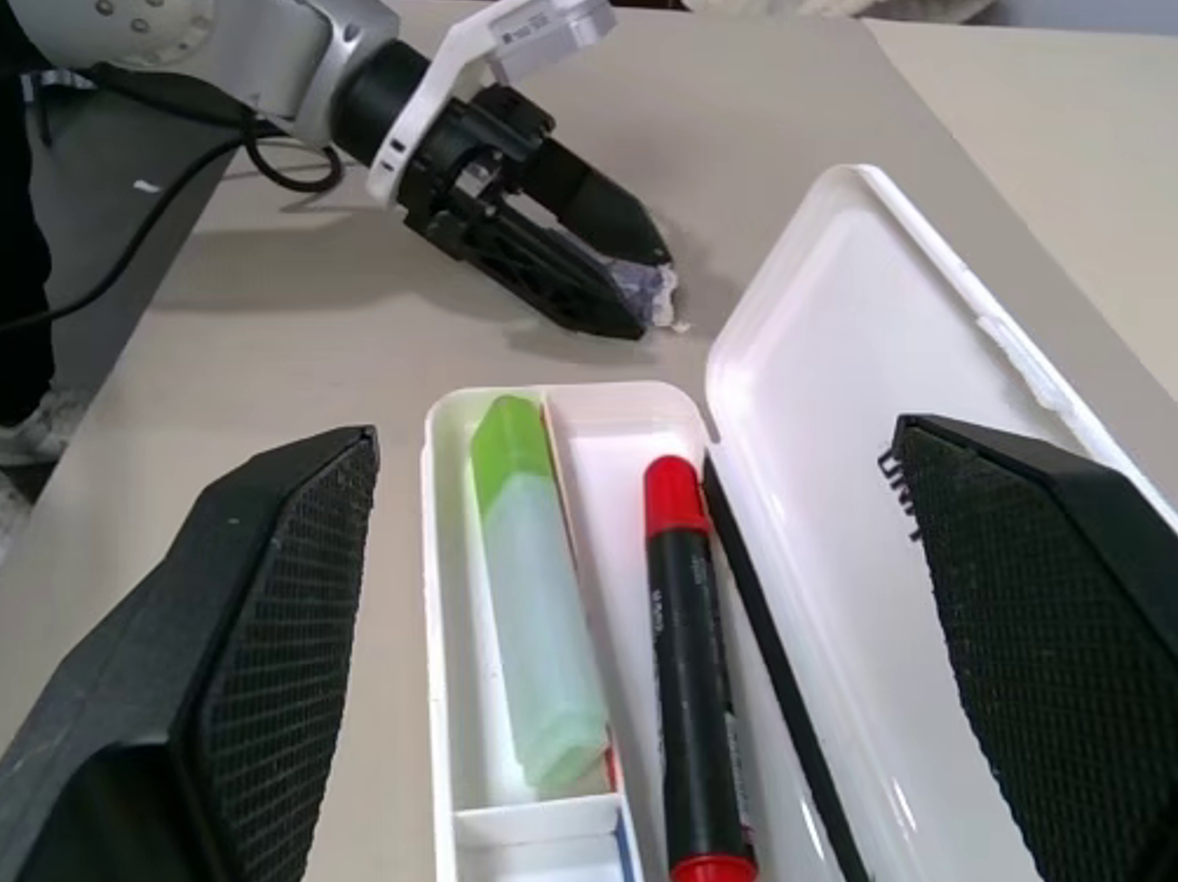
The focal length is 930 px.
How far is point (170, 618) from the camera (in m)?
0.07
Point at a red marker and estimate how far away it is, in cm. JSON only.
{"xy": [709, 845], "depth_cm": 18.7}
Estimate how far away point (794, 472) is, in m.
0.25
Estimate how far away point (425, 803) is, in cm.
20.3
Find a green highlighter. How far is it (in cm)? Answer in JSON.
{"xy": [559, 716], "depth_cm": 20.3}
